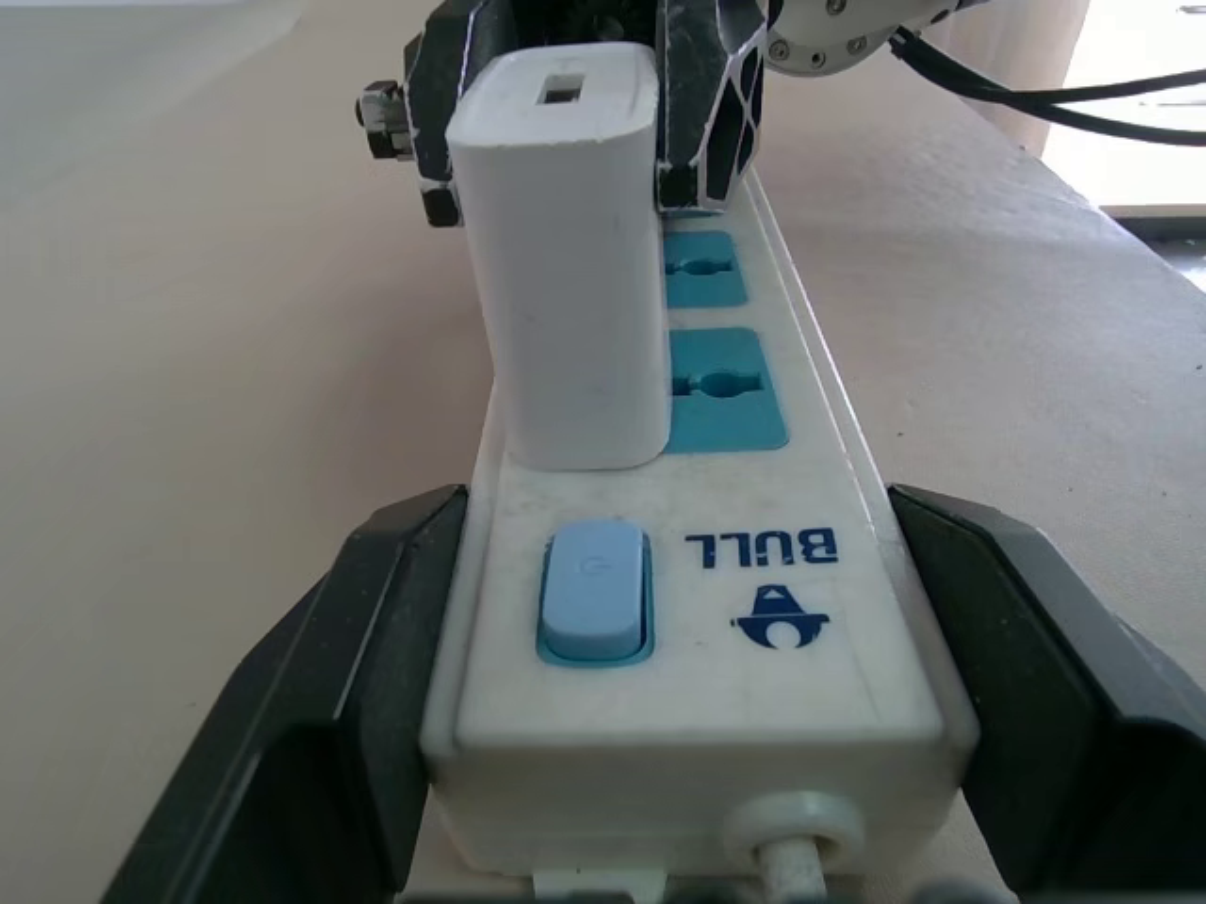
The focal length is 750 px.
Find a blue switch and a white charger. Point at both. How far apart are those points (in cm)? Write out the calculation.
Blue switch: at (594, 596), depth: about 8.0 cm
White charger: at (564, 262), depth: about 8.4 cm
Gap across the image: about 3.7 cm
Depth gap = 8.4 - 8.0 = 0.4 cm
Distance = sqrt(gap across the image^2 + depth gap^2) = sqrt(3.7^2 + 0.4^2) = 3.7 cm
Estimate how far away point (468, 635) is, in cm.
8.3
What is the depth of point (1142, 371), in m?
0.180
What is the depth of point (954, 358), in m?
0.187
